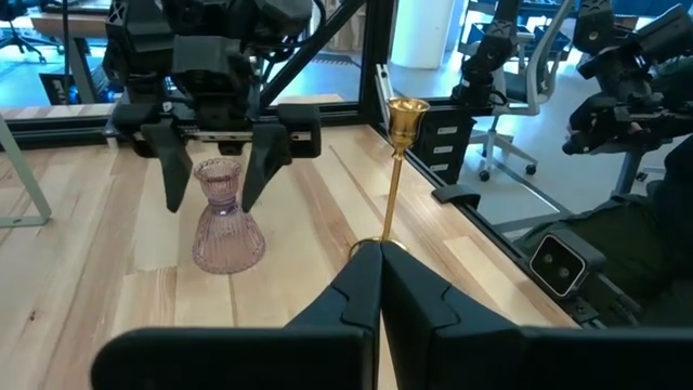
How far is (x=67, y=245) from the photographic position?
345 millimetres

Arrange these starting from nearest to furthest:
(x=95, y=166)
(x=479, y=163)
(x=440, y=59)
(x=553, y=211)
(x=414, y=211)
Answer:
1. (x=414, y=211)
2. (x=95, y=166)
3. (x=553, y=211)
4. (x=479, y=163)
5. (x=440, y=59)

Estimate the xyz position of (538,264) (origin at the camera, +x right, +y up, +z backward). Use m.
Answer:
(0.181, -0.064, -0.332)

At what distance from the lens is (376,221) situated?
411mm

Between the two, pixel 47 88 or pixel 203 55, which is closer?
pixel 203 55

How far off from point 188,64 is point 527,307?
0.349m

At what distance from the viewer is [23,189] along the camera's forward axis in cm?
41.9

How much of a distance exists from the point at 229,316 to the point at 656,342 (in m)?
0.296

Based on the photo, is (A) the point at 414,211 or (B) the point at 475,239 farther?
(A) the point at 414,211

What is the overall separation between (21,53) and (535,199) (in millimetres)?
4846

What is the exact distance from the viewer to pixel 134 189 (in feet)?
1.429

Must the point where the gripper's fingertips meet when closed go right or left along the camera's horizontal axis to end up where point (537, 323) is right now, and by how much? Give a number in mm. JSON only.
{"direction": "right", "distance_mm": 153}

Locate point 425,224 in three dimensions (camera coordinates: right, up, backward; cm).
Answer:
(8.9, -3.1, -41.1)

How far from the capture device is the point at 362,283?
76 millimetres

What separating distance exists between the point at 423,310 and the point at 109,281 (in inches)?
13.34

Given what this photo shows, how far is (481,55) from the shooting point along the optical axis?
0.678 meters

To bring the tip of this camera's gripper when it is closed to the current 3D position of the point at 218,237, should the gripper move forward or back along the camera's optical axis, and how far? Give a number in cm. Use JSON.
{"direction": "forward", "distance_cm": 21.0}

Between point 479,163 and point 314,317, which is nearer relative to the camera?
point 314,317

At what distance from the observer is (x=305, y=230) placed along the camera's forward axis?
0.389 m

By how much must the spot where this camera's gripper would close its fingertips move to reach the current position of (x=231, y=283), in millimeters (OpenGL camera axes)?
(-117, -58, -208)

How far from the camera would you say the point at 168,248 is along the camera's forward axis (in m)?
0.350

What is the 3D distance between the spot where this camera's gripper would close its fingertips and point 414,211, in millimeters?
332

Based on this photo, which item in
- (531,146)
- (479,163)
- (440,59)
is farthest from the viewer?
(440,59)

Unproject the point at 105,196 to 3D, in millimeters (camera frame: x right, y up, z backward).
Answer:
(-293, 2, -418)

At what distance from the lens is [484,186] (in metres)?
2.217

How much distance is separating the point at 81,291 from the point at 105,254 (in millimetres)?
49

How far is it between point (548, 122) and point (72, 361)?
3.814m
